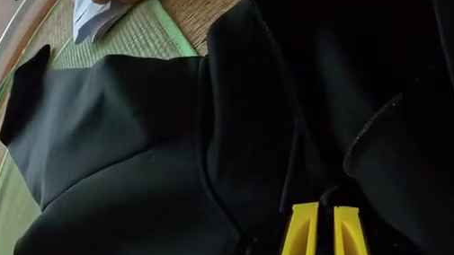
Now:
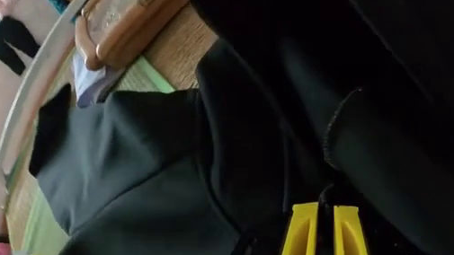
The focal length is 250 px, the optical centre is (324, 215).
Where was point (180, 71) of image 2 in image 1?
[194, 19]
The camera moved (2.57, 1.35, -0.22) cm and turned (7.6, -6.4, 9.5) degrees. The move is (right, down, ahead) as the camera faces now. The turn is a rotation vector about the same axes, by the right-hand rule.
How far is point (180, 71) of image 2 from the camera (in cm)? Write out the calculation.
In image 1: (194, 19)
Lens distortion: too large to triangulate
Depth ≈ 22.5 cm
